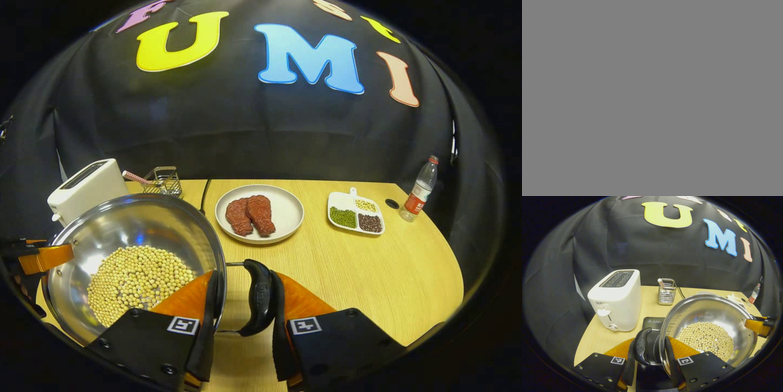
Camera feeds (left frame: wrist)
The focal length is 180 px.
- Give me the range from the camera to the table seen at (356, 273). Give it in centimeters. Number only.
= 27.2
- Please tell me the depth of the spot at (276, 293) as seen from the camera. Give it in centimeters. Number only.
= 9.7
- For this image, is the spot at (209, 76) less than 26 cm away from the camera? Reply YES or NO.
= NO.
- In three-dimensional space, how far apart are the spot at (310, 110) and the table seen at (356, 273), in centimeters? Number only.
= 50.5
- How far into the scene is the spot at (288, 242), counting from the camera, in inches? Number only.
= 13.8
